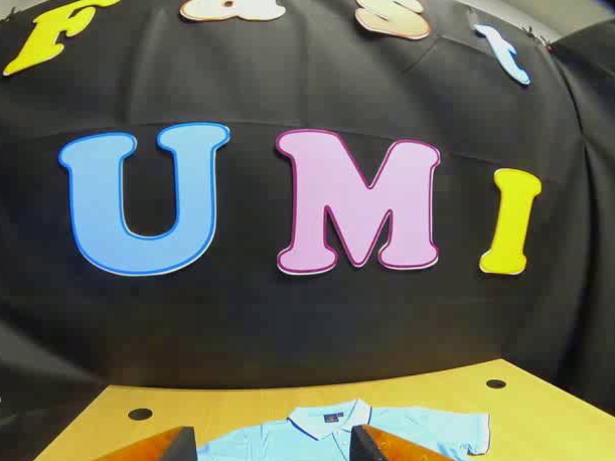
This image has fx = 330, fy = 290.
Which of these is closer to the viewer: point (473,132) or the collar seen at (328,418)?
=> the collar seen at (328,418)
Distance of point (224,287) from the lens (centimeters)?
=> 59.5 centimeters
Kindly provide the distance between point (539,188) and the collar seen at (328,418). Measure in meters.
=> 0.827 meters
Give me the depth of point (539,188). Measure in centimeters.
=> 70.7 centimeters
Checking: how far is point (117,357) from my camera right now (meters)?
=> 0.576 meters
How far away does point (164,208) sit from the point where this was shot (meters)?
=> 0.559 meters
